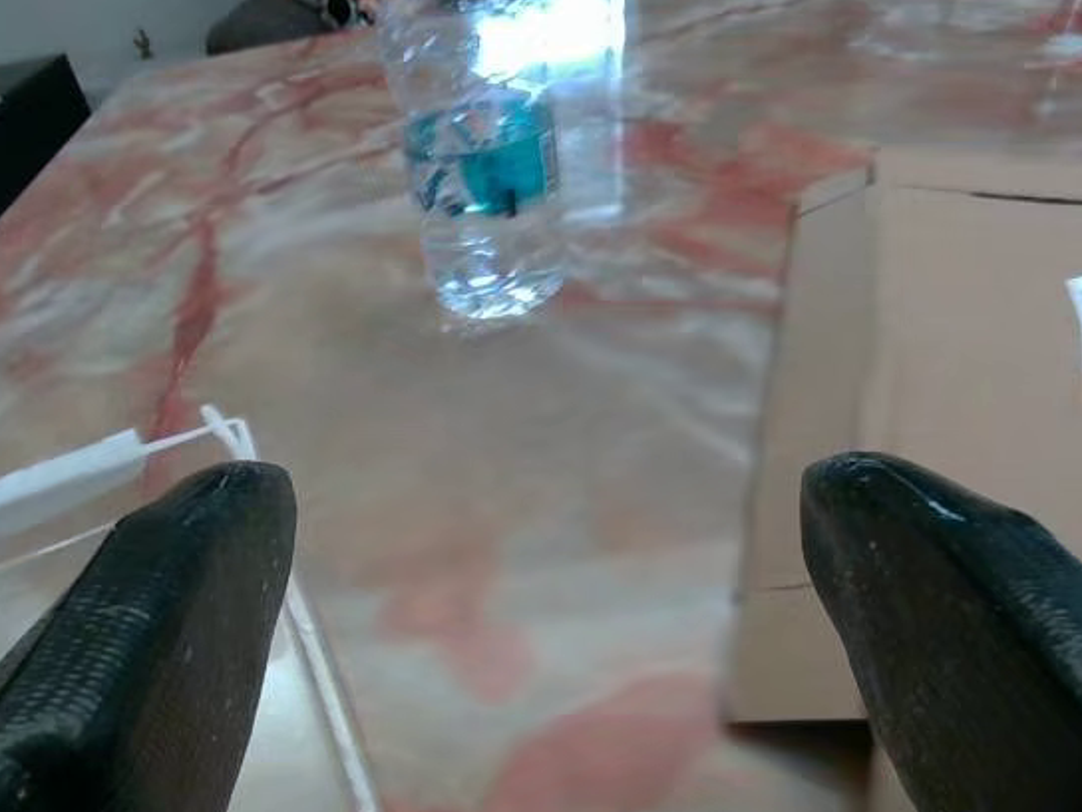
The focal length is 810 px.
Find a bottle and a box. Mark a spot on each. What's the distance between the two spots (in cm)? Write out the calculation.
Bottle: pixel (464, 24), depth ≈ 24.5 cm
Box: pixel (927, 349), depth ≈ 22.3 cm
Offset across the image ≈ 16.4 cm
Depth offset = 24.5 - 22.3 = 2.2 cm
Total distance = √(offset across the image² + depth offset²) = √(16.4² + 2.2²) = 16.5 cm
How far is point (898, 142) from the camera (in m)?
0.360
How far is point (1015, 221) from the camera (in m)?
0.270
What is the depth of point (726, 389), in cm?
24.0
